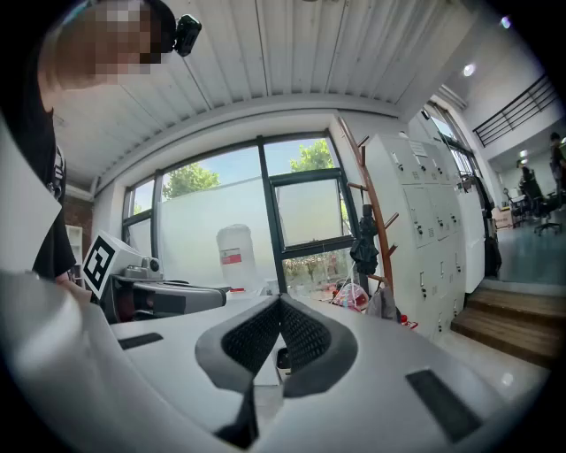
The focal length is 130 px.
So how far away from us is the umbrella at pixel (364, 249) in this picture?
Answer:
17.5 in.
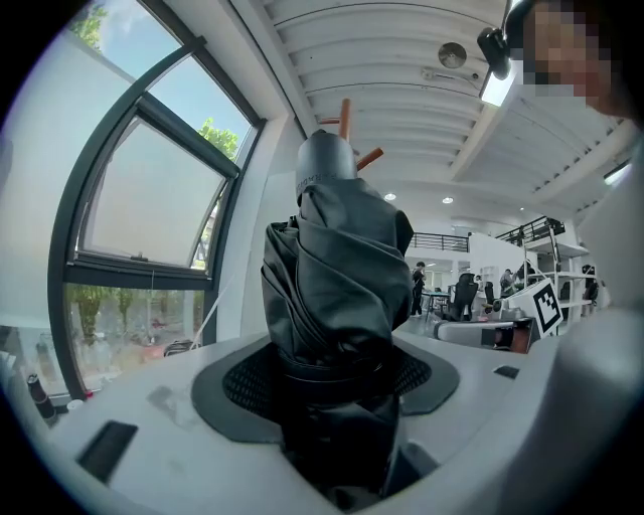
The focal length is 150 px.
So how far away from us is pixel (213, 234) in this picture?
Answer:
36.1 in.
